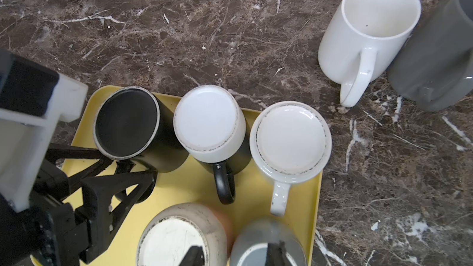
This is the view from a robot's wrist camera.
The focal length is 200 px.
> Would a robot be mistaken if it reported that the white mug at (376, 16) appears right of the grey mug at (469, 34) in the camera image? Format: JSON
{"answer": "yes"}
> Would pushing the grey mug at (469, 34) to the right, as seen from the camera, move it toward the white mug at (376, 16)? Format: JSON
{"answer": "no"}
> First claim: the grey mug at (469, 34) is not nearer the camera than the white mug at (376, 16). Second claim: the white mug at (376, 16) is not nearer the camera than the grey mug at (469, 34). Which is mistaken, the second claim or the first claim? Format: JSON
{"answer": "the first claim"}
